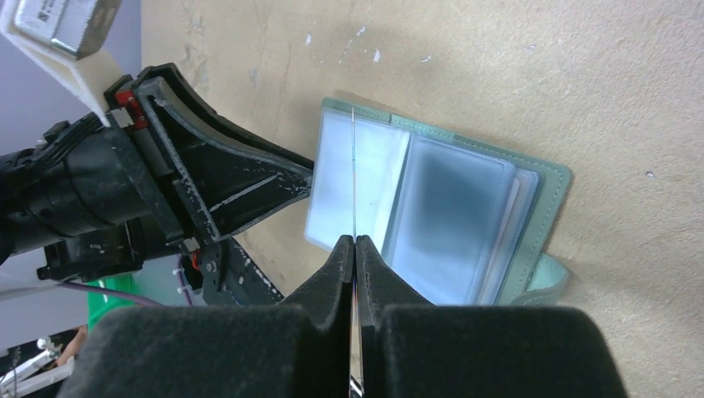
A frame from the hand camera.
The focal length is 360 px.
How far is the point at (41, 236) from me, looking through this camera?
1) 20.5 centimetres
2) 14.0 centimetres
3) 29.9 centimetres
1) 20.5 centimetres
How far is the point at (479, 172) from me, looking through this camera?
1) 9.1 centimetres
2) 17.4 centimetres
2) 17.4 centimetres
How far is the point at (507, 45) from me, looking through this camera?
1) 25.6 centimetres
2) 16.4 centimetres
2) 16.4 centimetres
How far is the point at (203, 237) from me, looking through this camera?
1) 22.7 centimetres
2) 14.5 centimetres
1) 22.7 centimetres
How far is the point at (460, 237) from me, looking through this camera?
1) 33.3 centimetres
2) 18.2 centimetres
2) 18.2 centimetres
How far is the point at (290, 21) from me, looking through this camera?
1) 60.3 centimetres
2) 27.5 centimetres
2) 27.5 centimetres
